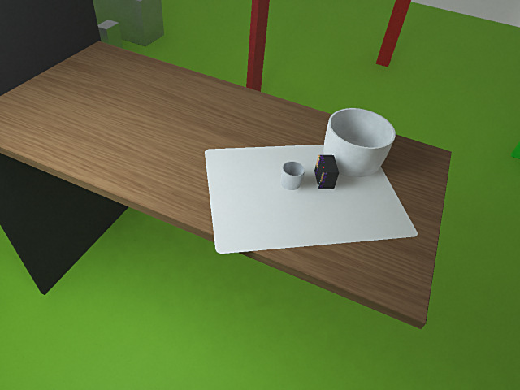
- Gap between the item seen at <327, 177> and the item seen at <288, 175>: 4 centimeters
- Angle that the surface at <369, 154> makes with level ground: 89°
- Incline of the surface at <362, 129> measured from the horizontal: 86°
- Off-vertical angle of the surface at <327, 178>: 0°
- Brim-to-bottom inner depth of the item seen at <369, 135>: 10 centimeters
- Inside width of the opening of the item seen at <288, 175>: 5 centimeters
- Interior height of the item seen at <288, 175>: 5 centimeters
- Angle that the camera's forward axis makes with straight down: 44°
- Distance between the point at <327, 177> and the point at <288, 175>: 10 centimeters
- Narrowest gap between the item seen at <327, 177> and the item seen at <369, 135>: 1 centimeter
